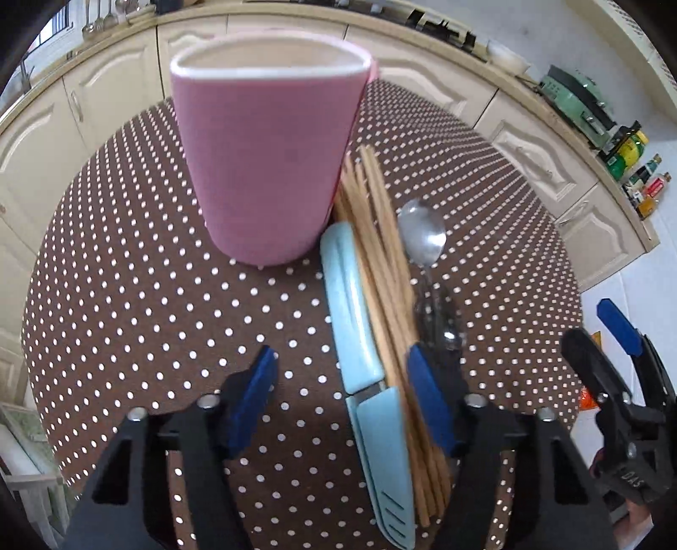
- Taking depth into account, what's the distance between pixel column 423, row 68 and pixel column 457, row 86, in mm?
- Just about 86 millimeters.
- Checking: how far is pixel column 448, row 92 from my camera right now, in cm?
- It's roughly 43.4 centimeters from the lens.
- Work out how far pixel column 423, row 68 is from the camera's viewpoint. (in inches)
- It's about 16.1 inches away.
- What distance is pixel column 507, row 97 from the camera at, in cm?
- Somewhere near 37.1 centimeters.
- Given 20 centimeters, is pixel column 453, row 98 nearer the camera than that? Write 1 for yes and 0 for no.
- 0
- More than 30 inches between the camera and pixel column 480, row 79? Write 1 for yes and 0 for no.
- 0
